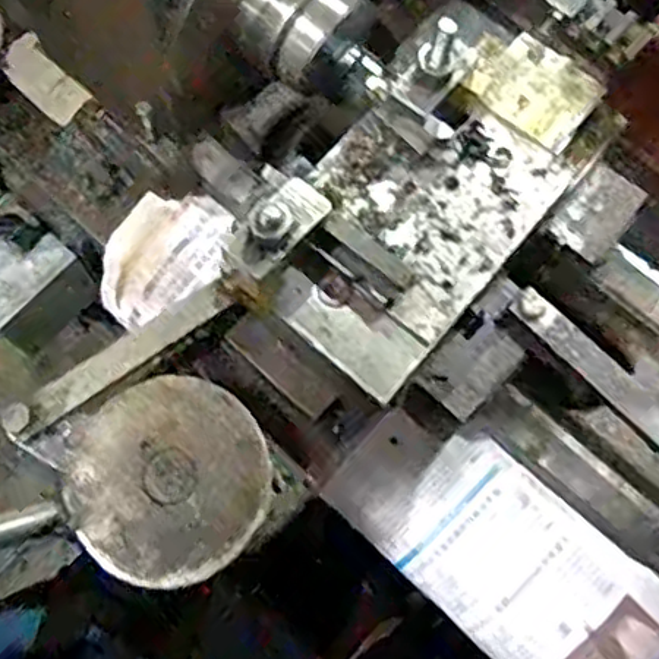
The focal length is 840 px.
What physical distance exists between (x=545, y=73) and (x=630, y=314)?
0.16 m

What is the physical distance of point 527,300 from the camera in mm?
497

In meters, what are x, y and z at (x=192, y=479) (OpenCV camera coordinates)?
(-0.070, 0.073, 0.441)

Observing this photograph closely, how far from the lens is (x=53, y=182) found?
0.69 metres

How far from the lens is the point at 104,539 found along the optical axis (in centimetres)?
43.0

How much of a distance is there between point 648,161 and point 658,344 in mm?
190

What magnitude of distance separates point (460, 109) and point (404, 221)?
0.255ft

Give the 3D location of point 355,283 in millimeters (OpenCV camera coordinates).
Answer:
(13, -26, 442)

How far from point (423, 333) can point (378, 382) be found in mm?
35

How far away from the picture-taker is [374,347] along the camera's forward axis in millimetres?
439

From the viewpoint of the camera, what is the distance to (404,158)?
1.537 feet

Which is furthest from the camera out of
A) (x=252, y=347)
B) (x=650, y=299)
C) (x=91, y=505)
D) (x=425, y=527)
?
(x=425, y=527)

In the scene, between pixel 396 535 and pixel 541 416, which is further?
pixel 396 535

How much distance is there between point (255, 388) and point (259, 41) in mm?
195

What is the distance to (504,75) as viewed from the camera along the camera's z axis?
535 millimetres

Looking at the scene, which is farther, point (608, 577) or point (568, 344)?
point (608, 577)

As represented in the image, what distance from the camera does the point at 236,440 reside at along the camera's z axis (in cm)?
44.6

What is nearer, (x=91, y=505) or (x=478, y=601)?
(x=91, y=505)

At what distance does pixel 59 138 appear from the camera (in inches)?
26.94

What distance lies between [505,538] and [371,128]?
287 mm

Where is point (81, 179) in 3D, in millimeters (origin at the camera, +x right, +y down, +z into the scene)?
(-209, -127, 689)

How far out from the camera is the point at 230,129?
59.4 cm

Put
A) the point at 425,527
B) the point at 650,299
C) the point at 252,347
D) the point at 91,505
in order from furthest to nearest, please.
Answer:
the point at 425,527
the point at 650,299
the point at 252,347
the point at 91,505
